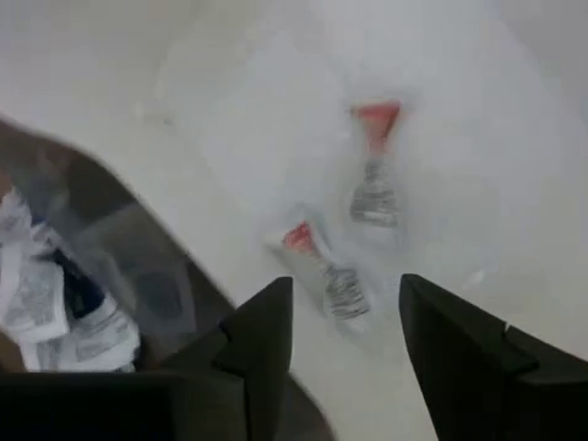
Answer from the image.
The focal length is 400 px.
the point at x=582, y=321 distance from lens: 0.151 m
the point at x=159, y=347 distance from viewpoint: 0.192 m
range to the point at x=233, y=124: 0.167 m
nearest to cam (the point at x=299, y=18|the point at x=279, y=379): the point at x=279, y=379
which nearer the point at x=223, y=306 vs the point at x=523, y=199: the point at x=523, y=199
